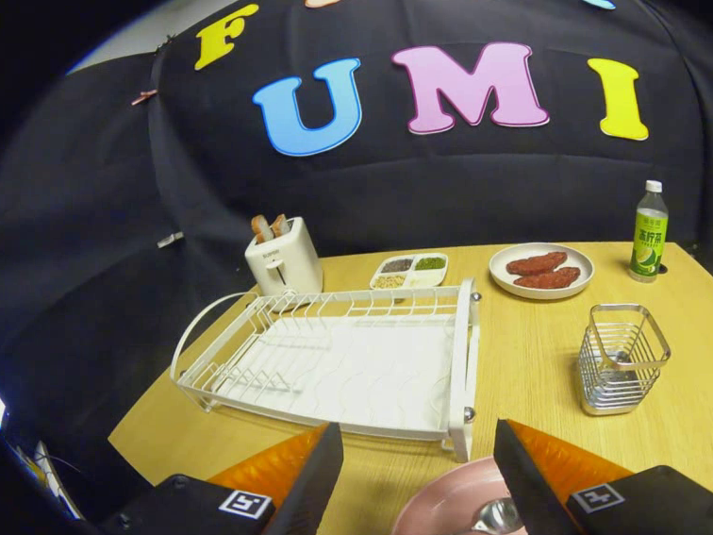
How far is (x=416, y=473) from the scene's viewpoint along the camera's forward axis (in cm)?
22.5

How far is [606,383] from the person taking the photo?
0.196 metres

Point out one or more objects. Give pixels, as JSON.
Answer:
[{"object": "worktop", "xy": [704, 406]}]

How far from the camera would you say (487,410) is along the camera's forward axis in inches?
10.76

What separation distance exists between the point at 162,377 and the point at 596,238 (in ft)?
3.778

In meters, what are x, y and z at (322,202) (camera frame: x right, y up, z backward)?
(-0.099, 0.205, -0.834)

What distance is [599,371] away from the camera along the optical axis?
0.209 m

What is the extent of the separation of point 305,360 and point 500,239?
23.00 inches

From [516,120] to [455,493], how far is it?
31.61 inches

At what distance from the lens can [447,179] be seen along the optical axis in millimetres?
708

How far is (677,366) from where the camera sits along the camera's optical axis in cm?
19.7

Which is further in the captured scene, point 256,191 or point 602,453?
point 256,191

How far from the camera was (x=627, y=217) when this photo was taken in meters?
0.583

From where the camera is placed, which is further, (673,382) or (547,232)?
(547,232)

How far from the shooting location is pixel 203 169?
2.912 ft

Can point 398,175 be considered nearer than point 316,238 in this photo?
Yes

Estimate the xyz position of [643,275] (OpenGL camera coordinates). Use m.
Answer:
(0.503, 0.006, -0.375)

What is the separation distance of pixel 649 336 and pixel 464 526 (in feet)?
1.202
